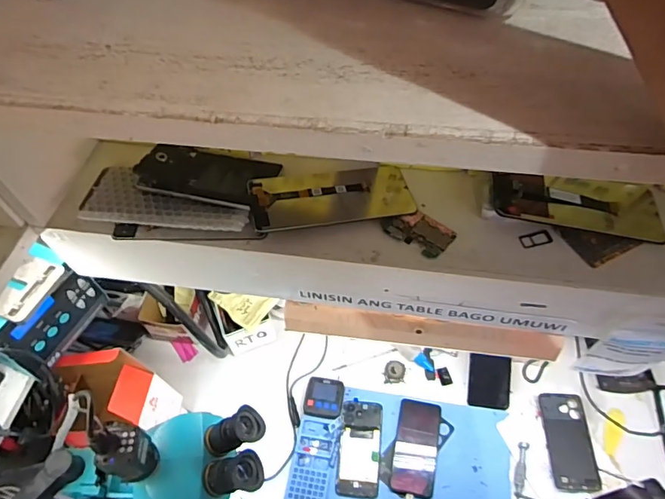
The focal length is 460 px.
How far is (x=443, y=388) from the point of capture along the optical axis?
894 mm

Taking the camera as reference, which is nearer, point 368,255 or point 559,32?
point 559,32

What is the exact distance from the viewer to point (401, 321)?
0.512 metres

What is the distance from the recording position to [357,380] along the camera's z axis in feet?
2.987

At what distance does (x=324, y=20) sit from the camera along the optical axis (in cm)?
26.7

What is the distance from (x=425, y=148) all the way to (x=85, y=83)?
17.5cm

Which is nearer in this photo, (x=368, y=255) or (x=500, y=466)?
(x=368, y=255)

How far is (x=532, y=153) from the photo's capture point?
0.202 m

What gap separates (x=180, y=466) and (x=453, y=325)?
1.284ft

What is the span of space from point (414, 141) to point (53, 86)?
0.186 meters

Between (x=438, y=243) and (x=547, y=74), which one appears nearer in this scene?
(x=547, y=74)

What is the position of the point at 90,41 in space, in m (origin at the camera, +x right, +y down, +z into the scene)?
(-0.134, -0.114, 0.264)

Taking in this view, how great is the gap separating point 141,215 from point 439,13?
1.105ft

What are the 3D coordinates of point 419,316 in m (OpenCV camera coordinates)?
(0.097, 0.076, 0.509)

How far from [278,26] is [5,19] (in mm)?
163

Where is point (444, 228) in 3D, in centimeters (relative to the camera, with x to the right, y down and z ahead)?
(11.0, -1.9, 45.2)

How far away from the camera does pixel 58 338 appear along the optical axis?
0.638 m

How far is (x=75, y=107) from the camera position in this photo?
0.230 m

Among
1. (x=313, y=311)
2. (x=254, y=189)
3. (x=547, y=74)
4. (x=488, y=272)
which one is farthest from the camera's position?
(x=313, y=311)

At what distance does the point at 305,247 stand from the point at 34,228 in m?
0.290

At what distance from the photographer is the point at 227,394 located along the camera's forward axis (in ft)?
2.977

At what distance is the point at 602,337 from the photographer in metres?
0.459

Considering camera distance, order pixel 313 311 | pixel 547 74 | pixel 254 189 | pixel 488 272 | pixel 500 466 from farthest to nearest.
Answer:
pixel 500 466 > pixel 313 311 > pixel 254 189 > pixel 488 272 > pixel 547 74
